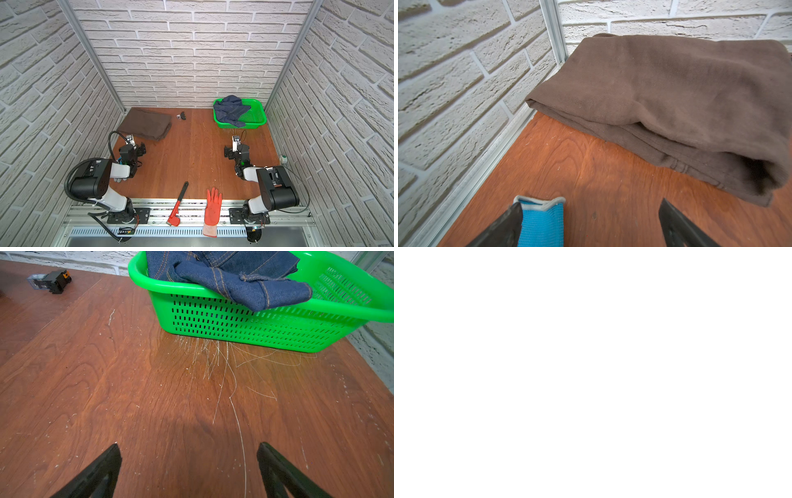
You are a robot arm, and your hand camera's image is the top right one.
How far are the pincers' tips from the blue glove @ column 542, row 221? The gap is 78 millimeters.
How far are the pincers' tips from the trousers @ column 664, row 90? The gap is 187 millimeters.
